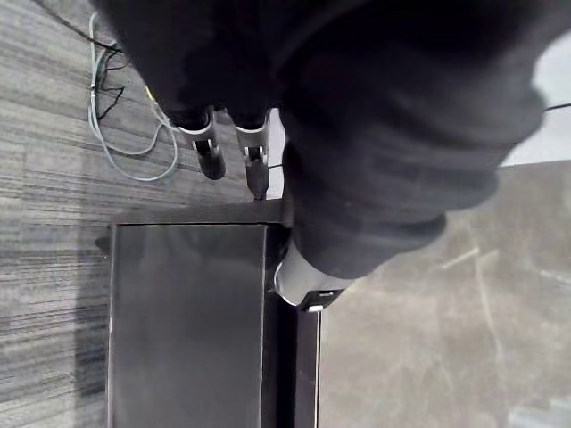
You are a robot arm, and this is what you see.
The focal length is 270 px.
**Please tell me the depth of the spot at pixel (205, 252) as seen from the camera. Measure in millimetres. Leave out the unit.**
194

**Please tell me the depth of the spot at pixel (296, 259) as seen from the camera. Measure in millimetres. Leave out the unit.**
98

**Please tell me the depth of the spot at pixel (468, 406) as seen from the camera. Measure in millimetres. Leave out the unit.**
173

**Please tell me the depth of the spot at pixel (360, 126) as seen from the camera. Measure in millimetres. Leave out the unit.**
53

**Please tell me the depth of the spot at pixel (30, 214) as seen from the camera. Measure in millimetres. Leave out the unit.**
484

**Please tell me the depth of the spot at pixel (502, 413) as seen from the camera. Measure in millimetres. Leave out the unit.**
162

